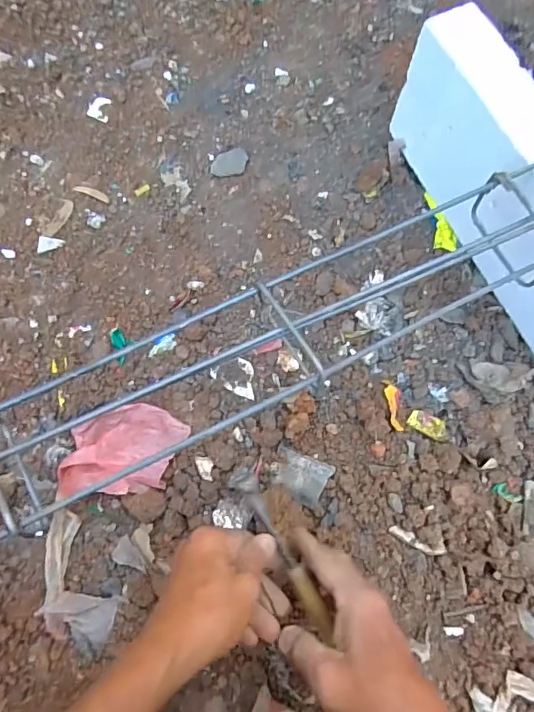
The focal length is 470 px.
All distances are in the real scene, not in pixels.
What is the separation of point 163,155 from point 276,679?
2.511ft

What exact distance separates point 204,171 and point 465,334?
0.489m

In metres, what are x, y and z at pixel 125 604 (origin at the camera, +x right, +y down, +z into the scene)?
(-0.164, 0.288, 0.549)

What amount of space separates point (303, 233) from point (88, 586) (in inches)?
22.70

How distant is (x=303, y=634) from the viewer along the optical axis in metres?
0.398

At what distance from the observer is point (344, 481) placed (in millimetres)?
622

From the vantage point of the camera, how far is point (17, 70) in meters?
0.819

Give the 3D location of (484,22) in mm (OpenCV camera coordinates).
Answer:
(283, -435, 616)

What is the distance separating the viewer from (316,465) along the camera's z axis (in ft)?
2.041

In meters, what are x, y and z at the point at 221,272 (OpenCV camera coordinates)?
(-0.070, -0.129, 0.731)

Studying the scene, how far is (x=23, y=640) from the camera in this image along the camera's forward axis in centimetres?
54.6

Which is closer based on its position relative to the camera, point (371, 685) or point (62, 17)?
point (371, 685)

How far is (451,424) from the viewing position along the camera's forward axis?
0.643 meters

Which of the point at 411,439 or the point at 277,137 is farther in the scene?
the point at 277,137

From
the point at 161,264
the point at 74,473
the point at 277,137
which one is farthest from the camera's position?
the point at 277,137

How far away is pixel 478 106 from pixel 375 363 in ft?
1.163

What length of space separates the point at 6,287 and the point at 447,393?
653 mm

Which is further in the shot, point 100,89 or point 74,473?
point 100,89

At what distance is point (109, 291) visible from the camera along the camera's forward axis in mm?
714

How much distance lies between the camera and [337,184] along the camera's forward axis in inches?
31.03

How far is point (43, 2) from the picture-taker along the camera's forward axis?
87.6 cm

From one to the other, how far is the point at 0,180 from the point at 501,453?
85.9cm

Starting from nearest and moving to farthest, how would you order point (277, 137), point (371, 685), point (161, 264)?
point (371, 685)
point (161, 264)
point (277, 137)
